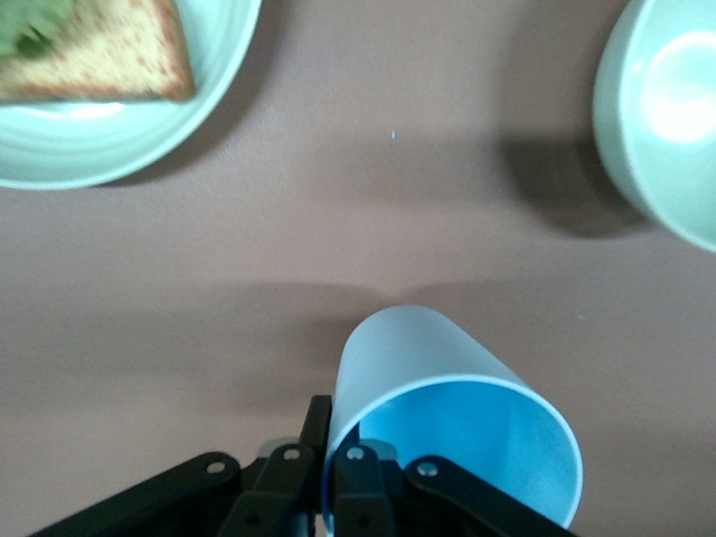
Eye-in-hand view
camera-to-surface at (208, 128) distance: 8 inches.
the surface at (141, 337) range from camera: 9 inches.
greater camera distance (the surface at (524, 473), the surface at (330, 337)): The surface at (330, 337).
